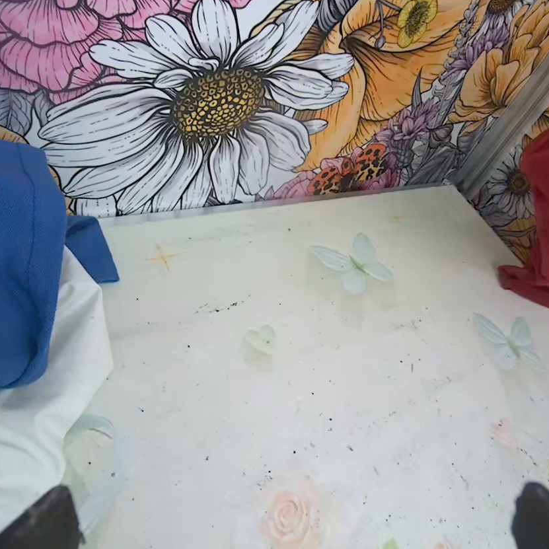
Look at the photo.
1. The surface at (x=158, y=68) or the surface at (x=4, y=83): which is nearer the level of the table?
The surface at (x=4, y=83).
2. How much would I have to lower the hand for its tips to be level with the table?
28.2 cm.
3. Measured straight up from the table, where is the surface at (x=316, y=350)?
0.0 cm.
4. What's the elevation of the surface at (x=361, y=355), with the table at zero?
0.0 cm.
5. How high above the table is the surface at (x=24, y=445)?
2.6 cm.
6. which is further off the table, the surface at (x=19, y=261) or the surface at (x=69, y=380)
The surface at (x=19, y=261).
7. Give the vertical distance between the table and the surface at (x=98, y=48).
16.9 cm.
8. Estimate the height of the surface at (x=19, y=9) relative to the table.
19.2 cm.
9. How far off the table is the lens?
37.8 cm.
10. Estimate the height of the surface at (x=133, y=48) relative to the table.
17.2 cm.
